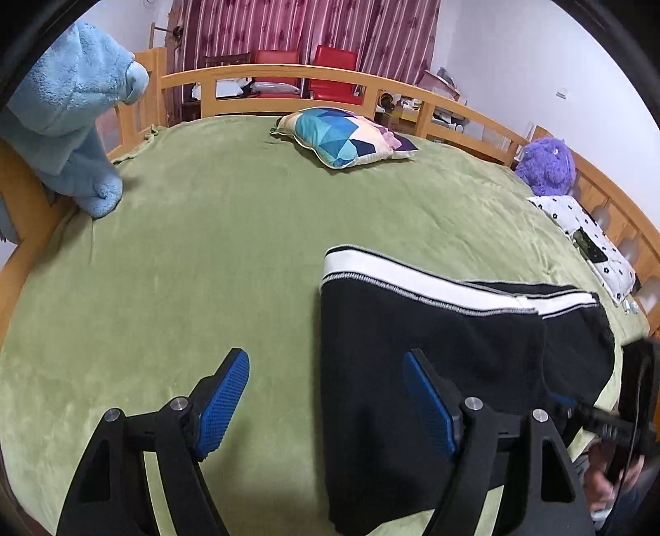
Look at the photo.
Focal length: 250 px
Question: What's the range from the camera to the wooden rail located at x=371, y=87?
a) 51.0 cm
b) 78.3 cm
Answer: b)

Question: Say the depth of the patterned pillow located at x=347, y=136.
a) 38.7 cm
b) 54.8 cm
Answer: b)

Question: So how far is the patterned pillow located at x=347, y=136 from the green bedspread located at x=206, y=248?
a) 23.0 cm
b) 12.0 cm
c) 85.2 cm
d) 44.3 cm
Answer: d)

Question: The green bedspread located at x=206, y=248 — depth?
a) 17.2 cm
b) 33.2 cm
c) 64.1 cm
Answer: b)

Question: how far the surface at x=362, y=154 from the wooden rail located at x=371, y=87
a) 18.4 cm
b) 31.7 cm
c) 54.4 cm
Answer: c)

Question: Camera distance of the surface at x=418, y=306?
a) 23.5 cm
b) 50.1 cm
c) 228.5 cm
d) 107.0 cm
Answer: a)

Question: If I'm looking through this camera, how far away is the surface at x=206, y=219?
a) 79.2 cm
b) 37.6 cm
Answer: b)

